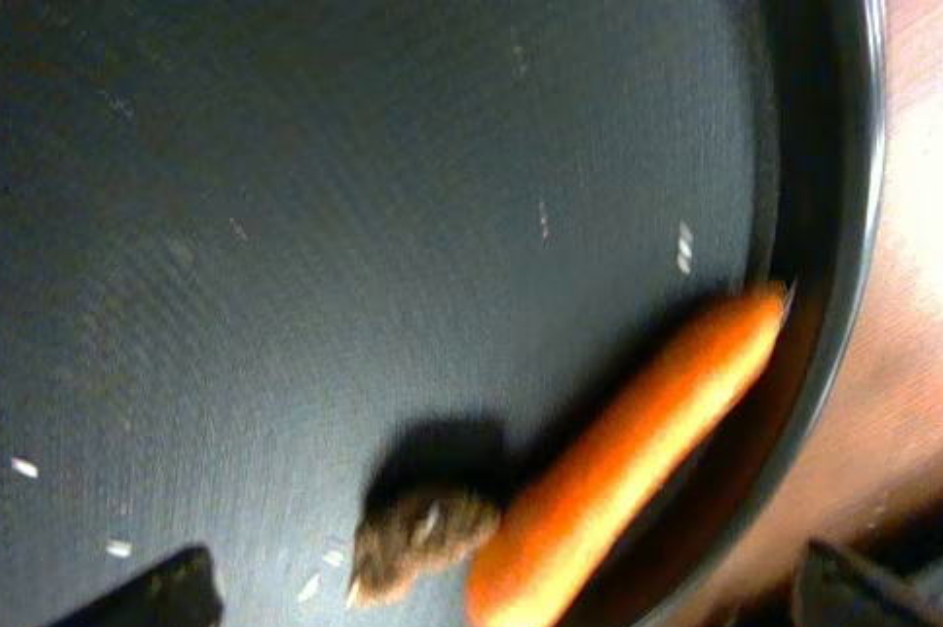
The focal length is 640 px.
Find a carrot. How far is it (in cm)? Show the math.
Pixel: (569, 516)
Edges: (588, 429), (658, 485)
Size in pixels = sqrt((658 - 588)^2 + (485 - 429)^2) = 90 px
True size ≈ 2.6 cm
Distance = focal length * true size / size in pixels = 640 * 2.6 / 90 = 18.5 cm
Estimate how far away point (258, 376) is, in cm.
17.9
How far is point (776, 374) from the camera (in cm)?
18.0
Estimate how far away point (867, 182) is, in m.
0.15
